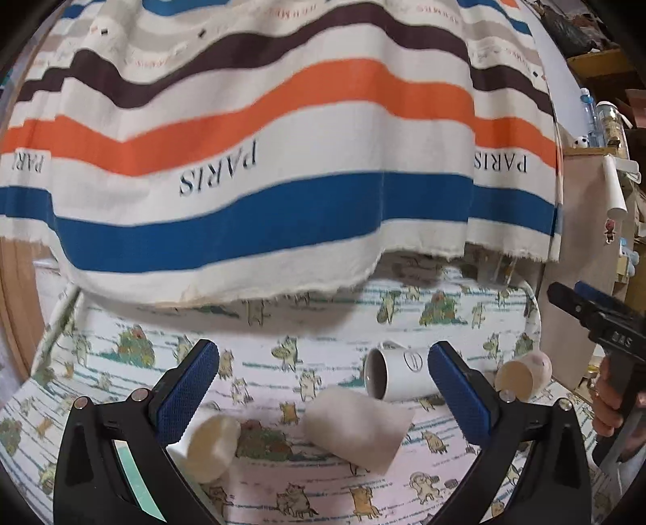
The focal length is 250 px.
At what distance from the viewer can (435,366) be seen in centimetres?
10.0

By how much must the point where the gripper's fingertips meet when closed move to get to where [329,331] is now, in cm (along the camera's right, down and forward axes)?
(1.1, 5.6, 22.7)

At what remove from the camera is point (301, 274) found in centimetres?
23.5

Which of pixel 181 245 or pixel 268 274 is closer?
pixel 268 274

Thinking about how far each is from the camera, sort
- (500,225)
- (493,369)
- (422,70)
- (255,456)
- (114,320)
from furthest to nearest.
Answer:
1. (493,369)
2. (500,225)
3. (114,320)
4. (422,70)
5. (255,456)

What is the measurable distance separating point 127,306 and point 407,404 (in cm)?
44.7

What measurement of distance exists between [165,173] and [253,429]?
340 mm

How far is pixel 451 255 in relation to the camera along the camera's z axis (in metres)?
0.294

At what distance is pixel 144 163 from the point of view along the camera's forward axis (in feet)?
0.823

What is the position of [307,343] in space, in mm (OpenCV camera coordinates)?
(-21, 107, 353)

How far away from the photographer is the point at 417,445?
0.752 ft

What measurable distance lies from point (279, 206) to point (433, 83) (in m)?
0.283

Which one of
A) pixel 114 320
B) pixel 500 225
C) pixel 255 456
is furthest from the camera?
pixel 500 225

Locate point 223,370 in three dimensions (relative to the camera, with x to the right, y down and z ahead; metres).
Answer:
(-0.142, 0.145, 0.317)

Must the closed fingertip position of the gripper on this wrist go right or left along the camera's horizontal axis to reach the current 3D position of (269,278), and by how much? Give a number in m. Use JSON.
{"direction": "left", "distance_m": 0.050}

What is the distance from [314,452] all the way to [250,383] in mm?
141

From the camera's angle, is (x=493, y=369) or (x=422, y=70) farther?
(x=493, y=369)

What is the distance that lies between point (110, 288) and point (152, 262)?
0.239 ft

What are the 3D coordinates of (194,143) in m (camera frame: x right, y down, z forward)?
(-0.165, -0.163, 0.258)

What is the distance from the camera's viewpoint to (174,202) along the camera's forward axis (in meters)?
0.260

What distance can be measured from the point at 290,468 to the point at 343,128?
34.6 cm

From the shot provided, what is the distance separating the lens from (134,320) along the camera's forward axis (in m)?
0.294

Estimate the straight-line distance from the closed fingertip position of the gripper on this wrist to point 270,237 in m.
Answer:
0.122

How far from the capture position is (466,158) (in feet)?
0.882

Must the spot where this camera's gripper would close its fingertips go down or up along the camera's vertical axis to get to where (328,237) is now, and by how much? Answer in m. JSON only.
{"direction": "up", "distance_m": 0.065}

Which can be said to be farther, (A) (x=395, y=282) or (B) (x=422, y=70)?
(A) (x=395, y=282)

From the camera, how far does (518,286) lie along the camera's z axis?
428 mm
